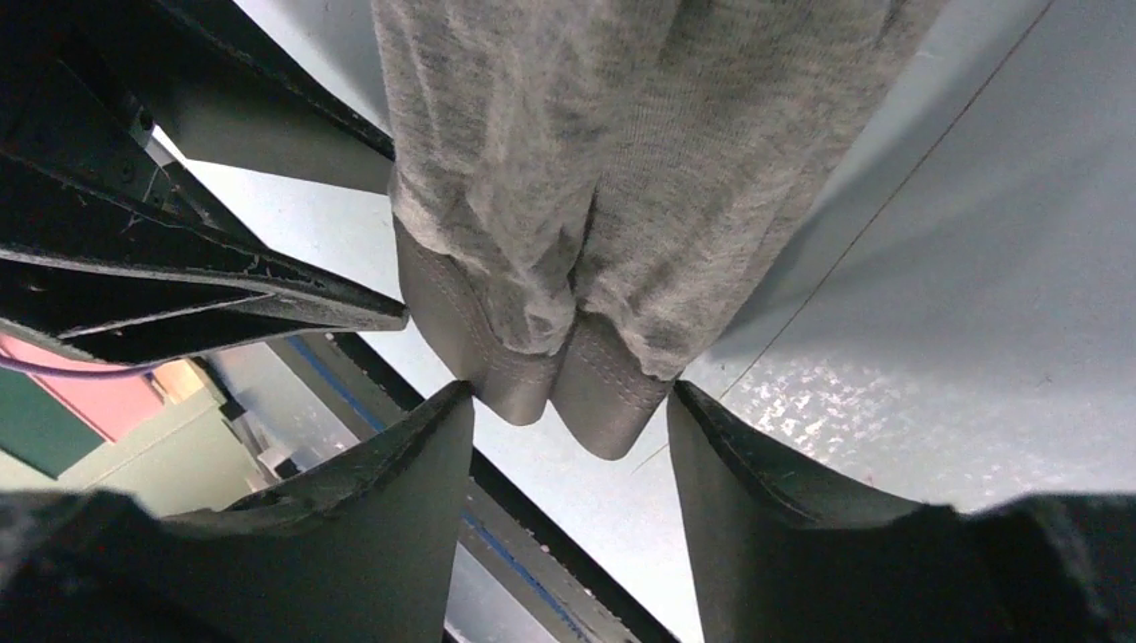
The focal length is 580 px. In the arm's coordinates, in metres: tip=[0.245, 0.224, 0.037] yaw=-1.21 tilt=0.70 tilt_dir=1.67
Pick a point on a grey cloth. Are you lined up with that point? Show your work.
Grey cloth: at (624, 133)
Spot straight below the gripper: (570, 390)
Offset right in the image ≈ 0.017 m
Offset up in the image ≈ 0.076 m
Image right, in the arm's axes = (cos(yaw), sin(yaw)) = (cos(-1.21), sin(-1.21)) = (0.353, -0.936)
Image up, in the arm's axes = (-sin(yaw), cos(yaw)) = (0.936, 0.353)
Move = offset right × image right + offset up × image up = 0.017 × (0.353, -0.936) + 0.076 × (0.936, 0.353) = (0.077, 0.011) m
Goal = tip + move = (0.245, 0.224) + (0.077, 0.011) = (0.322, 0.235) m
Length of the move = √(0.077² + 0.011²) = 0.078 m
Lined up (within 0.02 m)? 0.078 ≥ 0.02, so no
